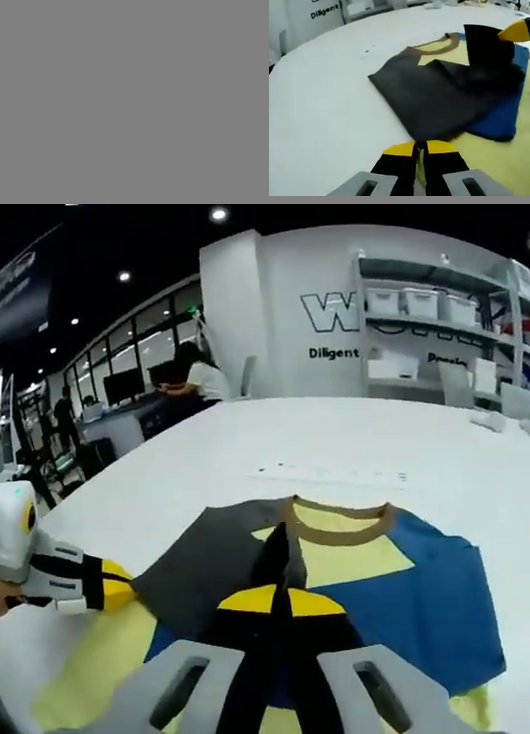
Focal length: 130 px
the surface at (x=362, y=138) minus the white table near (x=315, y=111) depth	-4.2 centimetres
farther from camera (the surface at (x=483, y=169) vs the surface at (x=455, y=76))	The surface at (x=455, y=76)
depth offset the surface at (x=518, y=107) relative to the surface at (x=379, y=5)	-198.0 centimetres
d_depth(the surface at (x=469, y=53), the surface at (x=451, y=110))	3.2 centimetres
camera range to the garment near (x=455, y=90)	16.2 centimetres
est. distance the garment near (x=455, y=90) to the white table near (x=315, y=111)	21.6 centimetres
